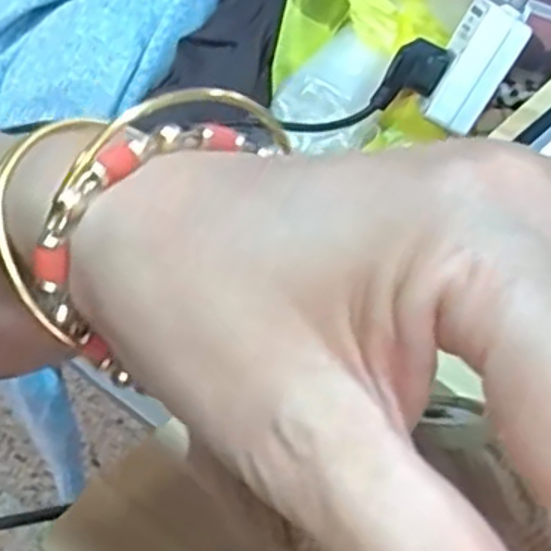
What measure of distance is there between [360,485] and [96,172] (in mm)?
78

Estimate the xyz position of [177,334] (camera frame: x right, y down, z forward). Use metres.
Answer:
(-0.015, 0.009, 0.133)

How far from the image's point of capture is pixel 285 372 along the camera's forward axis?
125 mm

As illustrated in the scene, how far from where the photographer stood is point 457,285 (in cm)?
11.4

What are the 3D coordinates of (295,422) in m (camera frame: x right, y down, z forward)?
(0.003, 0.021, 0.123)

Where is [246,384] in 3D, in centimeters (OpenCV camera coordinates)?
(-0.4, 1.6, 12.7)

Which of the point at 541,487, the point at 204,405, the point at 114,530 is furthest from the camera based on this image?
the point at 114,530

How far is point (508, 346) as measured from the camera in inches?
4.35

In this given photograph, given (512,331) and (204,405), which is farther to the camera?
(204,405)

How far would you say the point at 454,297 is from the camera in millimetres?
114

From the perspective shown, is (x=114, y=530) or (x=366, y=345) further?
(x=114, y=530)

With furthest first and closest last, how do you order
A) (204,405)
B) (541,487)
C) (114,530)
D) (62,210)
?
(114,530) → (62,210) → (204,405) → (541,487)

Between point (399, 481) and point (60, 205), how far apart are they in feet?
0.267

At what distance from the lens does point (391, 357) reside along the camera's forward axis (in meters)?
0.123

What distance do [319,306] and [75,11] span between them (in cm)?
68.8

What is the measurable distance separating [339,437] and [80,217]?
7.0 cm

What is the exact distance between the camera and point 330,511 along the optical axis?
0.401 feet

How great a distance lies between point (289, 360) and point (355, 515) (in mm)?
24

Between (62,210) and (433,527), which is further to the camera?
(62,210)

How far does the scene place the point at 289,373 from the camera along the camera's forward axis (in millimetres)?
125

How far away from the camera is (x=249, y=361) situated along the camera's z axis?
0.417 ft

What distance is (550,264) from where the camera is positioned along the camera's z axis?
11.1 centimetres

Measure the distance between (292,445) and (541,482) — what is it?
35 millimetres
